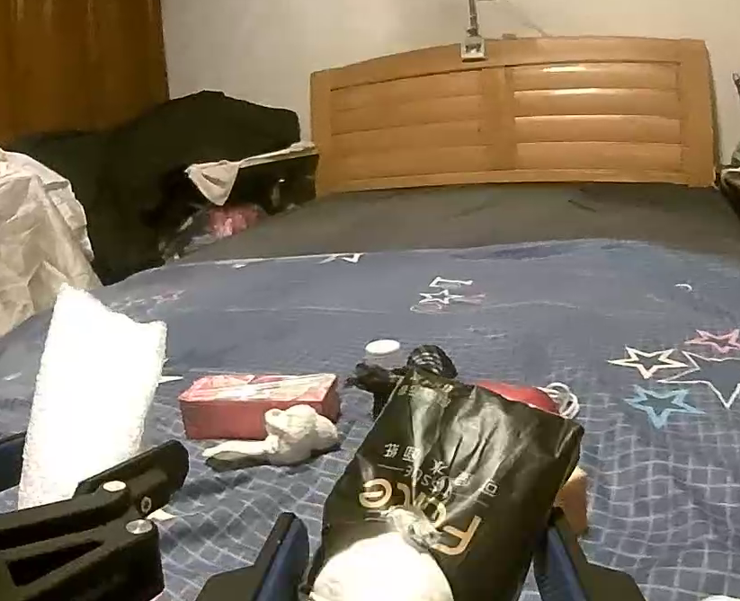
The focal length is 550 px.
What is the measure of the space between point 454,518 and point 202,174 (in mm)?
1885

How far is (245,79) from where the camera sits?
229.1cm

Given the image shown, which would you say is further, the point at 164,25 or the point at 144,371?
the point at 164,25

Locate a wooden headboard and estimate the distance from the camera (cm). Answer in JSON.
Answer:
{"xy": [512, 120], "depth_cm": 183.8}

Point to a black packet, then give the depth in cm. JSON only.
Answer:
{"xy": [458, 489], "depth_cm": 10.8}

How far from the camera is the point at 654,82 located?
1588 mm

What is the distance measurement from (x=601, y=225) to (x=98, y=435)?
3.861ft

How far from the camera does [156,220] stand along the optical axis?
6.172ft

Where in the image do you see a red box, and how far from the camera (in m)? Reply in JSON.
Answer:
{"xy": [260, 403], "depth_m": 0.434}

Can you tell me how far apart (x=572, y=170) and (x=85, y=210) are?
1651mm

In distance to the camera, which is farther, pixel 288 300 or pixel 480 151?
pixel 480 151

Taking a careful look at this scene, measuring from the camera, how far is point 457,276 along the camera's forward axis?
873 millimetres

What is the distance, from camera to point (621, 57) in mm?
1622

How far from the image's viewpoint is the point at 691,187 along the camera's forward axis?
61.83 inches

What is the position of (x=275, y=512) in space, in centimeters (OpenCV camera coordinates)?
(-6.5, 13.9, 34.6)

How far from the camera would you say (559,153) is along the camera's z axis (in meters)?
1.782

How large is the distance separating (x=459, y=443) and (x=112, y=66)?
254.6 cm

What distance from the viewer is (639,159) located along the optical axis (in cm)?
166.0

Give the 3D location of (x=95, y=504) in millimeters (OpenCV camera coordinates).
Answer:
(-85, 58, 145)

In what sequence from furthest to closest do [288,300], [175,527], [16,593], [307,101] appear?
[307,101] → [288,300] → [175,527] → [16,593]
